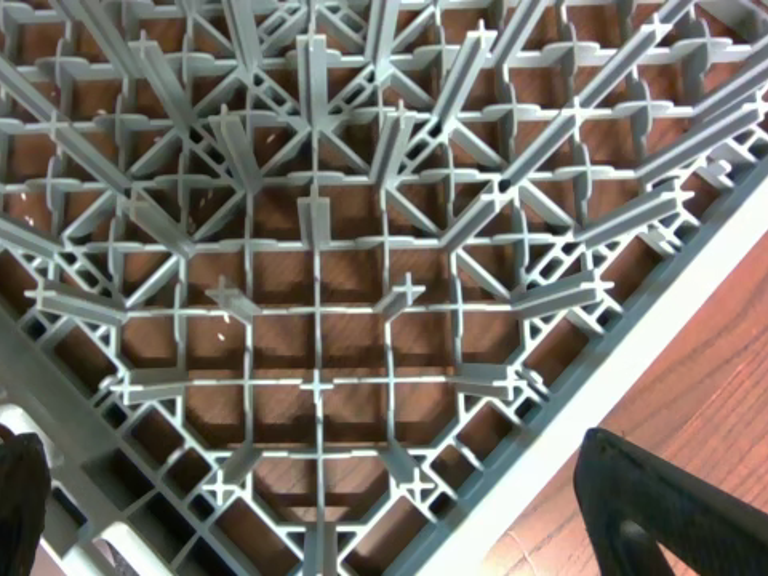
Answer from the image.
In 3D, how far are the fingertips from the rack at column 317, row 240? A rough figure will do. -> 18 centimeters
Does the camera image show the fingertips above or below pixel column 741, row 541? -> above
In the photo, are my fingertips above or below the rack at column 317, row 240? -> below
